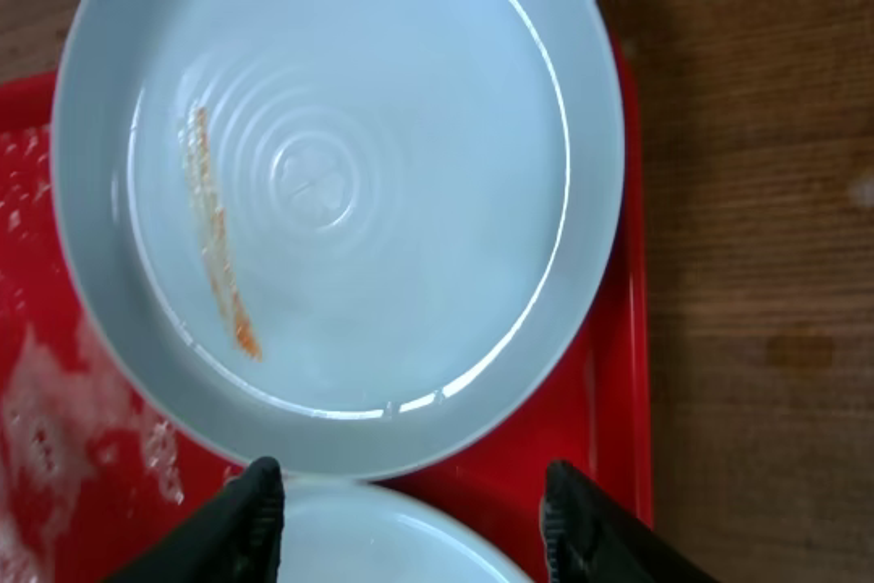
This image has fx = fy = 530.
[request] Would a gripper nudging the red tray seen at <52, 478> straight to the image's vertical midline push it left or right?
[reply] right
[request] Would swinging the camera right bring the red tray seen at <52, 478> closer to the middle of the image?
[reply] no
